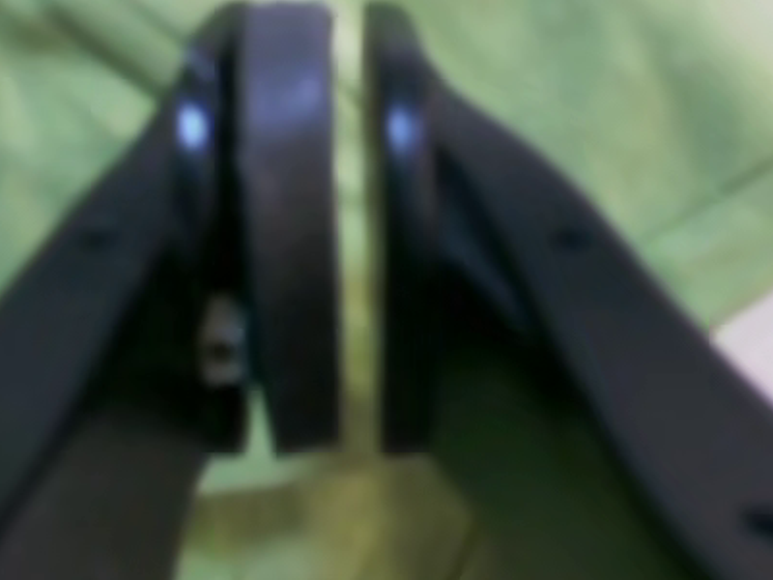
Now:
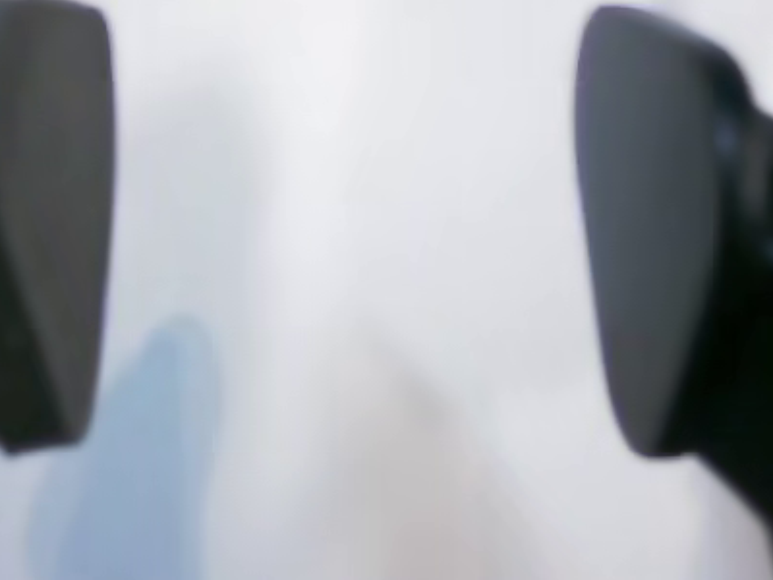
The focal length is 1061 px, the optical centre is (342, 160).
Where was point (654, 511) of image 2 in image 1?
out of view
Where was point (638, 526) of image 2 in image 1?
out of view
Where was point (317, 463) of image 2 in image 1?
out of view
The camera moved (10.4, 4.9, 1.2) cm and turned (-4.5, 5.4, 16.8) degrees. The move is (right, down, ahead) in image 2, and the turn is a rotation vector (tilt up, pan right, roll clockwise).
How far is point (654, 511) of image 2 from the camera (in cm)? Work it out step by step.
Match in image 1: out of view, so can't triangulate
Estimated depth ≈ 21.5 cm
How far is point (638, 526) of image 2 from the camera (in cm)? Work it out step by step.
Match in image 1: out of view, so can't triangulate
Estimated depth ≈ 21.4 cm
